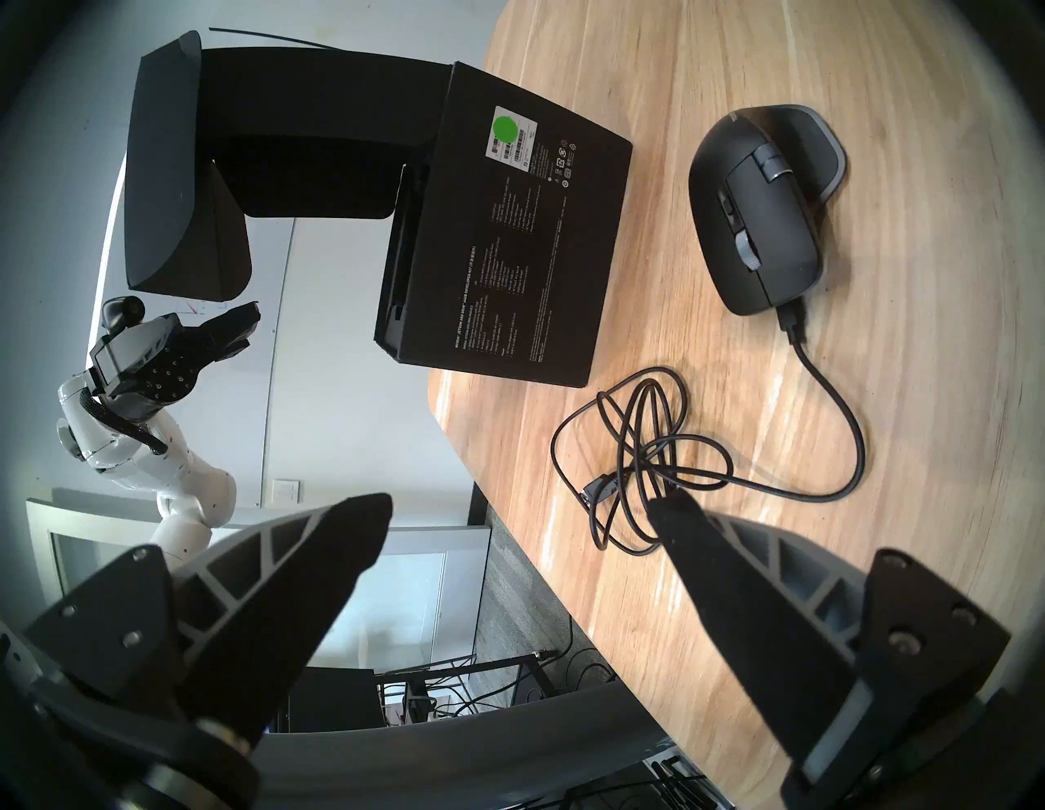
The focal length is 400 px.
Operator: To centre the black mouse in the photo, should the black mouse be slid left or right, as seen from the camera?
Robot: left
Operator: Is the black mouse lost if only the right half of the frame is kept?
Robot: no
